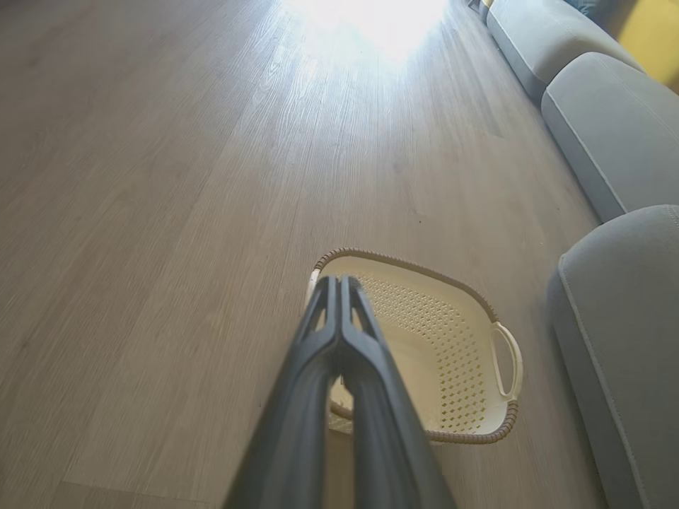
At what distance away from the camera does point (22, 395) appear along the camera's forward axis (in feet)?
1.348

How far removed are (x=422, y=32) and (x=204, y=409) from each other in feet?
6.501

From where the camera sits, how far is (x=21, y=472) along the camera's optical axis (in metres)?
0.368

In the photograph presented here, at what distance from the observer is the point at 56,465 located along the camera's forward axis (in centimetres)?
38.0

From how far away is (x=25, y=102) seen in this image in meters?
0.661

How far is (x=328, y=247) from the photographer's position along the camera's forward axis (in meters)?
0.696

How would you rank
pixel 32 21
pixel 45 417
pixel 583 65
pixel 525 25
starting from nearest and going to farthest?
1. pixel 45 417
2. pixel 32 21
3. pixel 583 65
4. pixel 525 25

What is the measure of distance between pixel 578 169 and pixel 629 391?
102.7 centimetres

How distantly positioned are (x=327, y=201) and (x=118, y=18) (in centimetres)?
81.7

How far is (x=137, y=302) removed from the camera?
1.696 feet

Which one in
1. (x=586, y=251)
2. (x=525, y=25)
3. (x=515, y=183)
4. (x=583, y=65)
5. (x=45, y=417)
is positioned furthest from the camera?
(x=525, y=25)

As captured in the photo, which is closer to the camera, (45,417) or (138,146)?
(45,417)

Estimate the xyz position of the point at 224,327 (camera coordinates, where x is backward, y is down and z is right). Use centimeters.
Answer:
(-53.5, 11.2, -17.7)

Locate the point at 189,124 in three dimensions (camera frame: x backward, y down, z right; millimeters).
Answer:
(-777, -297, -340)

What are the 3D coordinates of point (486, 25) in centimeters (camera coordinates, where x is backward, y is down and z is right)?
(-230.8, -161.0, 102.7)

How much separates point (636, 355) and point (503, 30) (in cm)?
219.7

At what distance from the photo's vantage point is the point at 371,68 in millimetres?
1276

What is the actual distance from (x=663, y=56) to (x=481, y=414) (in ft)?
6.949

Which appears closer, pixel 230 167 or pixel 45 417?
pixel 45 417

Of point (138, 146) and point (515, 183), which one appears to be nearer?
point (138, 146)

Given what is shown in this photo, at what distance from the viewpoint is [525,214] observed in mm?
1030

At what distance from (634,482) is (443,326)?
0.348 m

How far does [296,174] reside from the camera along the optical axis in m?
0.796
